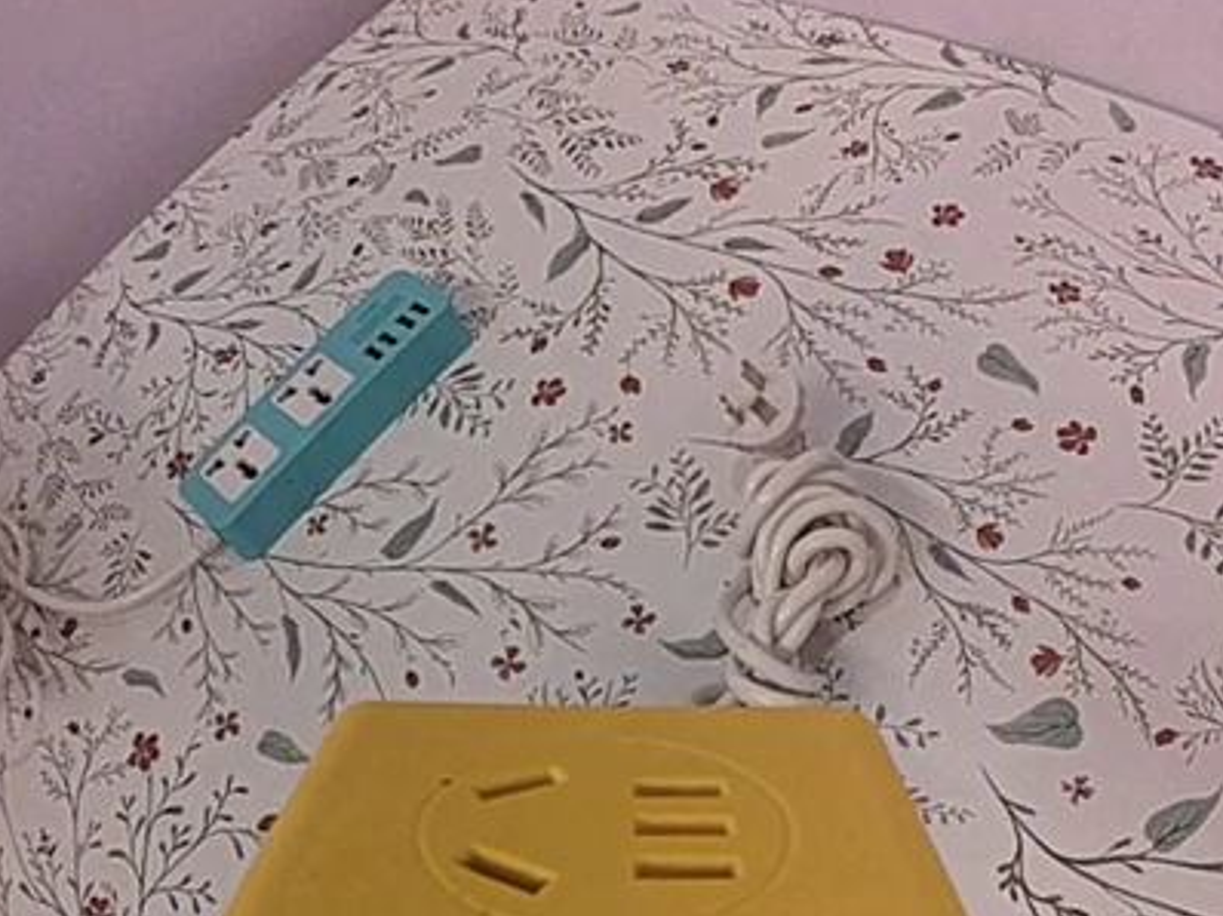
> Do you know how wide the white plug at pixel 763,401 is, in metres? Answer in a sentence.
The real width of the white plug at pixel 763,401 is roughly 0.03 metres.
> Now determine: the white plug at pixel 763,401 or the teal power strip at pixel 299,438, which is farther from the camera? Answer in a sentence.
Checking the white plug at pixel 763,401 against the teal power strip at pixel 299,438, the farther from the camera turns out to be the teal power strip.
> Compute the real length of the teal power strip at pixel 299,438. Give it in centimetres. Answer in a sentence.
Judging from the image, the teal power strip at pixel 299,438 is about 16 centimetres long.
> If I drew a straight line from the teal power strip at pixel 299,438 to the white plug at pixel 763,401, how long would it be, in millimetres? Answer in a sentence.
A string stretched from the teal power strip at pixel 299,438 to the white plug at pixel 763,401 would measure 221 millimetres.
